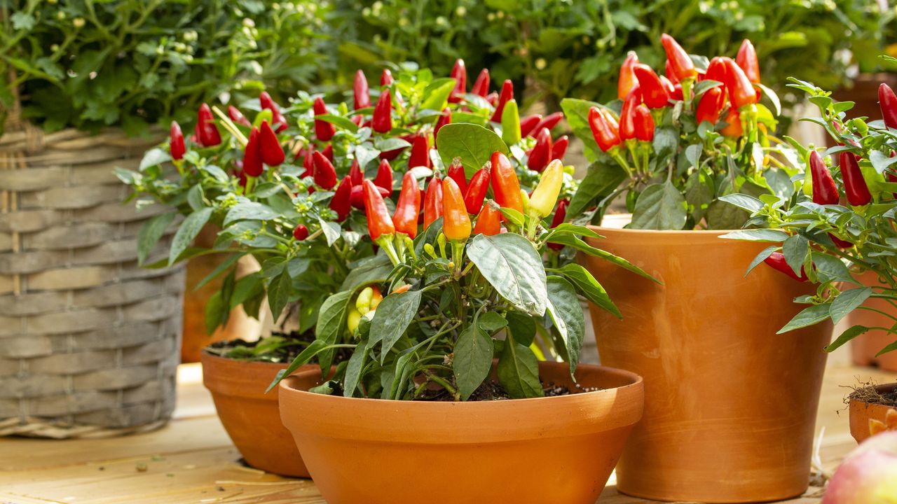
What's the camera's distance to the terracotta pot located at (710, 367)? Round it. about 84 centimetres
I'm trying to figure out how much farther back the small terracotta pot located at (253, 412) is than the red chili pepper located at (407, 206). Any idea? Round it. about 14 centimetres
So how far away from us is the pot rim located at (464, 414) in this picture? Round it. about 74 centimetres
Which sits closer to the camera, the spot at pixel (487, 182) or the spot at pixel (100, 223), in this frame? the spot at pixel (487, 182)
The chili pepper plant located at (323, 178) closer than 61 centimetres to the lens? Reply YES or NO. NO
Estimate the real-world distance between the spot at pixel (895, 260) and the terracotta pot located at (710, 367). Round it. about 14 centimetres
Depth to the spot at pixel (895, 260), please. Round it. about 74 centimetres
